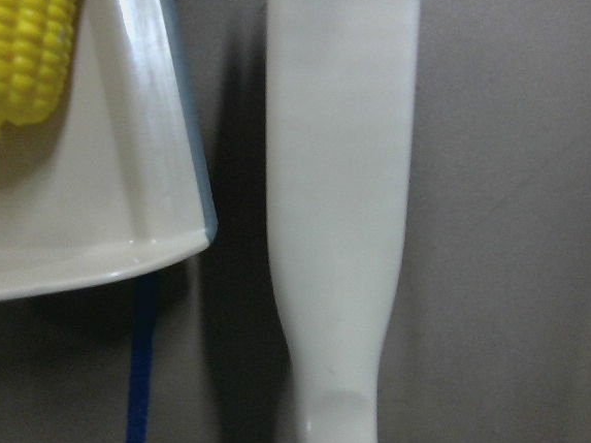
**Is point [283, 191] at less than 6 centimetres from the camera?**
No

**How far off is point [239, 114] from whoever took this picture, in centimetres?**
21.6 centimetres

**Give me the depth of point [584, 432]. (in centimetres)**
22.1 centimetres

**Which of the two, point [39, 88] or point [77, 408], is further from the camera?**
Point [77, 408]

